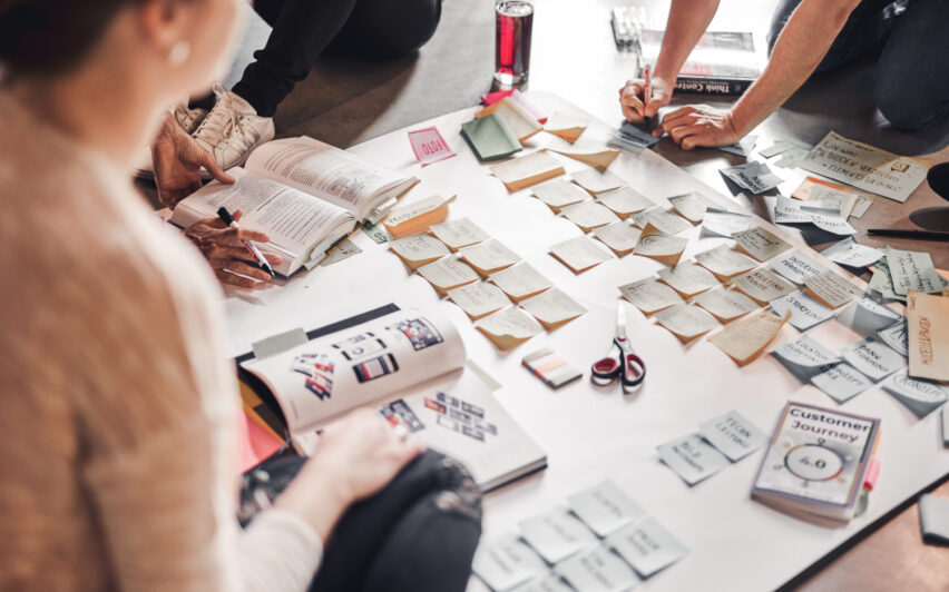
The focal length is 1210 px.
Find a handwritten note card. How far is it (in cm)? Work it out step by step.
Location: (866, 167)
Opposite edges: (809, 154), (921, 180)
Span in pixels = sqrt((921 - 809)^2 + (180 - 154)^2) = 115 px
Actual span ≈ 21.4 cm
Depth = focal length * actual span / span in pixels = 1210 * 21.4 / 115 = 225.2 cm
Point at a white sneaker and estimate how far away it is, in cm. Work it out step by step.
Location: (233, 130)
Opposite edges: (214, 159), (250, 104)
Span in pixels = sqrt((250 - 214)^2 + (159 - 104)^2) = 66 px
Actual span ≈ 12.0 cm
Depth = focal length * actual span / span in pixels = 1210 * 12.0 / 66 = 220.0 cm
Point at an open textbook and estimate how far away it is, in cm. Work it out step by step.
Location: (401, 393)
Opposite edges: (243, 362), (546, 457)
Span in pixels = sqrt((546 - 243)^2 + (457 - 362)^2) = 318 px
Actual span ≈ 43.0 cm
Depth = focal length * actual span / span in pixels = 1210 * 43.0 / 318 = 163.6 cm
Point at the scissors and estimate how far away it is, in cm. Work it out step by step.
Location: (619, 361)
Opposite edges: (622, 303), (623, 392)
Span in pixels = sqrt((623 - 622)^2 + (392 - 303)^2) = 89 px
Actual span ≈ 12.7 cm
Depth = focal length * actual span / span in pixels = 1210 * 12.7 / 89 = 172.7 cm
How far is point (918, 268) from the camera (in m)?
1.942
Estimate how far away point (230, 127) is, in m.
2.184
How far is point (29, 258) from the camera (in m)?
1.042
